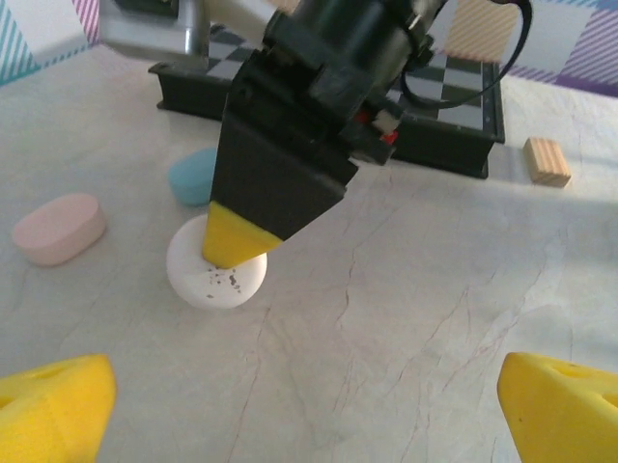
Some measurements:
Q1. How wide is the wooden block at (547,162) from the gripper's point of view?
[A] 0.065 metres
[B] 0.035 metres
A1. B

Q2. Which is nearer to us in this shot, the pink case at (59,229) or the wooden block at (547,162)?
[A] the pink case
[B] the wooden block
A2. A

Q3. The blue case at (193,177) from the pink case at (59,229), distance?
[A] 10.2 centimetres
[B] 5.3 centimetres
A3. A

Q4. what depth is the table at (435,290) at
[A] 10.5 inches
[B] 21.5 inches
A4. A

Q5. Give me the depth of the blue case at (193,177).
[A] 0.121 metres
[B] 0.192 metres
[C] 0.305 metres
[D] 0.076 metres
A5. C

